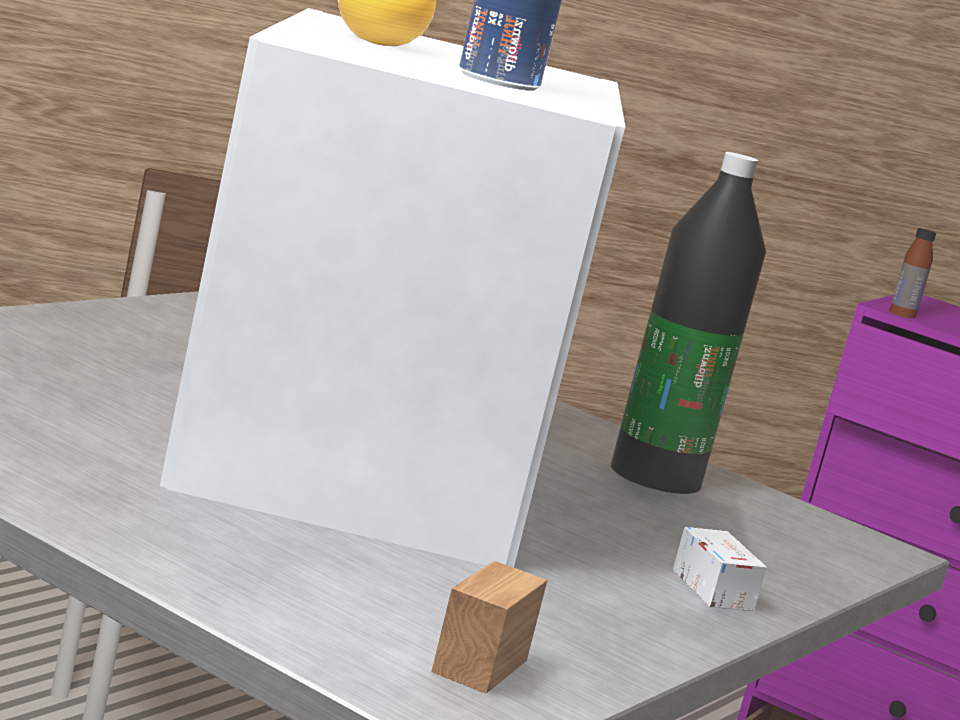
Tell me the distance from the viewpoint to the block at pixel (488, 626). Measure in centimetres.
126
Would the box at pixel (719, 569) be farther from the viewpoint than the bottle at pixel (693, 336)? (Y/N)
N
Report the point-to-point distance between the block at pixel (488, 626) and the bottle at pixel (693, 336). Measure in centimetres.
56
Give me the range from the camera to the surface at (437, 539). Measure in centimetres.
149
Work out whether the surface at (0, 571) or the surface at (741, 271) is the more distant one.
surface at (0, 571)
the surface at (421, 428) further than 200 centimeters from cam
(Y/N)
N
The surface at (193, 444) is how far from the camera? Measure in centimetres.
148
